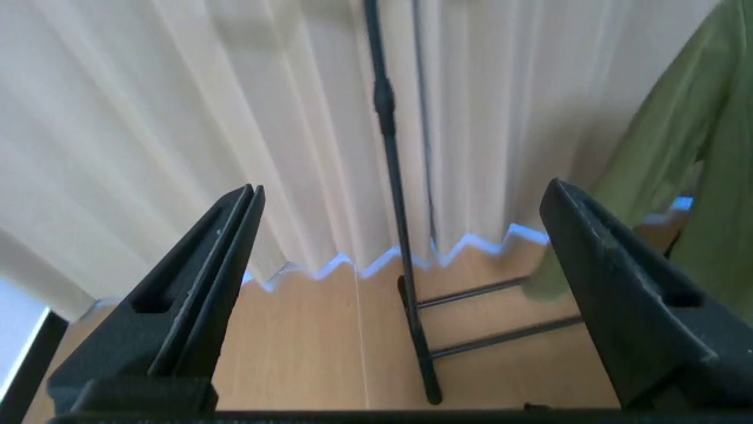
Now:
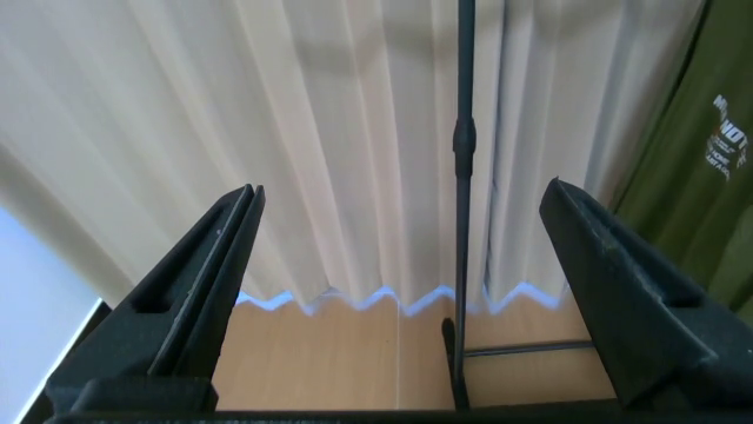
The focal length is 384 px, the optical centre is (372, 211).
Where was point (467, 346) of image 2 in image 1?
[420, 298]
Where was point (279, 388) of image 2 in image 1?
[249, 364]
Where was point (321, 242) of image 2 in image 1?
[271, 219]
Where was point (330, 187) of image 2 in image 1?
[270, 164]
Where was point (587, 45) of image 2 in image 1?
[494, 3]
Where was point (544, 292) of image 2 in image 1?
[487, 240]
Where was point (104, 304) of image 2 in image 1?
[51, 310]
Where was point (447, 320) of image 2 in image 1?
[402, 278]
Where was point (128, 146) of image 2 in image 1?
[50, 143]
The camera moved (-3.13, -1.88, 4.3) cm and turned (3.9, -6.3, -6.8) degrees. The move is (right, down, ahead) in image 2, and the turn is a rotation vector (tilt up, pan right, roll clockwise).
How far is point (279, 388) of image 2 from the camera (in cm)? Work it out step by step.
In image 1: (249, 364)
Lens distortion: small
With the camera's turn undone = (249, 364) rotated by (-3.9, 6.3, 6.8) degrees = (273, 376)
Parallax in y = 376 - 388 = -12 px
Pixels from centre = 376 - 211 = 165 px
Depth = (focal length · move down - pixels from centre · move ahead) / parallax = (384 · (-1.88) - 165 · 4.3) / (-12) = (-721.92 - 709.5) / (-12) = -1431.42 / (-12) = 119.3 cm
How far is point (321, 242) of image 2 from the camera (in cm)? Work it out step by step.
In image 1: (271, 219)
Lens distortion: small
With the camera's turn undone = (271, 219) rotated by (-3.9, 6.3, 6.8) degrees = (313, 235)
Parallax in x = 313 - 321 = -8 px, too small to triangulate
Depth ≈ 117.4 cm
